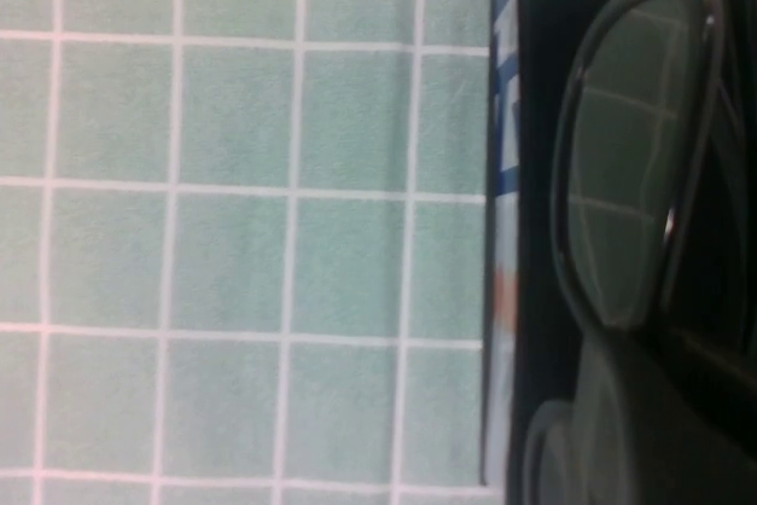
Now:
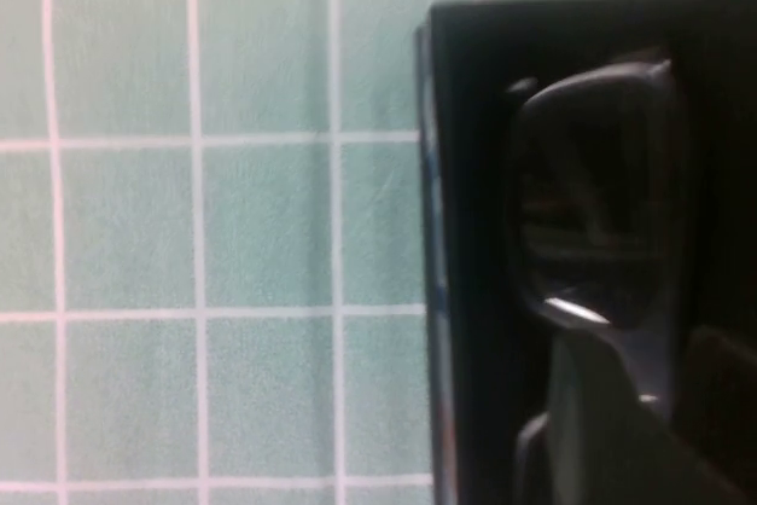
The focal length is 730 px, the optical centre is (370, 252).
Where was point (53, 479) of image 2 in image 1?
[156, 326]
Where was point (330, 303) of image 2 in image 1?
[404, 190]
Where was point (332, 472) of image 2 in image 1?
[396, 335]
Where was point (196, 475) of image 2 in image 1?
[279, 331]
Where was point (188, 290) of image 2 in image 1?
[284, 172]
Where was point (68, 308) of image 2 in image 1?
[180, 181]
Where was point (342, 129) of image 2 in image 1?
[424, 43]
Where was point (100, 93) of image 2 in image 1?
out of view
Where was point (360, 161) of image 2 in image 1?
[438, 70]
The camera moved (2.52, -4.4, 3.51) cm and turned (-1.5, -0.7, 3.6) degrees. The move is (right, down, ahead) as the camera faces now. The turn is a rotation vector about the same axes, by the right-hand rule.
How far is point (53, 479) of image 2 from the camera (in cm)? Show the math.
In image 1: (156, 326)
Lens distortion: small
Corrected for the turn = (156, 326) rotated by (1.5, 0.7, -3.6) degrees = (171, 319)
Shift in y = 319 - 479 = -160 px
Pixels from centre = 319 - 252 = 67 px
Depth = (focal length * move down - pixels from centre * move ahead) / shift = (730 * (-4.4) - 67 * 3.51) / (-160) = (-3212 - 235.17) / (-160) = -3447.17 / (-160) = 21.5 cm
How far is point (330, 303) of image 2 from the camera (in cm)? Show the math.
In image 1: (404, 190)
Lens distortion: small
Corrected for the turn = (404, 190) rotated by (1.5, 0.7, -3.6) degrees = (408, 168)
Shift in y = 168 - 303 = -135 px
Pixels from centre = 168 - 252 = -84 px
Depth = (focal length * move down - pixels from centre * move ahead) / shift = (730 * (-4.4) - (-84) * 3.51) / (-135) = (-3212 - (-294.84)) / (-135) = -2917.16 / (-135) = 21.6 cm
